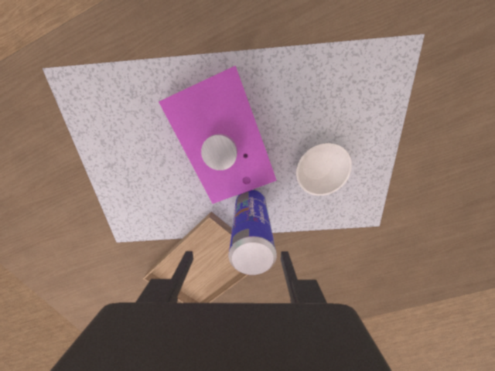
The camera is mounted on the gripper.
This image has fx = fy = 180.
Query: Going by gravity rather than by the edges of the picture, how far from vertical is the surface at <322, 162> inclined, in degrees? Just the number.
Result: 90
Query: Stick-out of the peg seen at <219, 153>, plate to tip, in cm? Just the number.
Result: 1.7
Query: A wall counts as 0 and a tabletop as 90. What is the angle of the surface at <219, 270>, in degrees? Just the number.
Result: 90
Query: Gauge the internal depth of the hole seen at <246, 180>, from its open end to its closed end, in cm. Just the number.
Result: 0.5
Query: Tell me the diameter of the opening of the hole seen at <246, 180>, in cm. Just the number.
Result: 1.3
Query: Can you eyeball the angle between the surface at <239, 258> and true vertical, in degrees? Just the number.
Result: 90
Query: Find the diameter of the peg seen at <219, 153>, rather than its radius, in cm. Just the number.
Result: 4.7
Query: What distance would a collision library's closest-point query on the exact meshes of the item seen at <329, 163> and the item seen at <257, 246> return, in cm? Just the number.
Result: 5.9
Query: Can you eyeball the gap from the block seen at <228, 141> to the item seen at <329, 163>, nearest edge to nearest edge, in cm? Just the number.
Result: 2.9
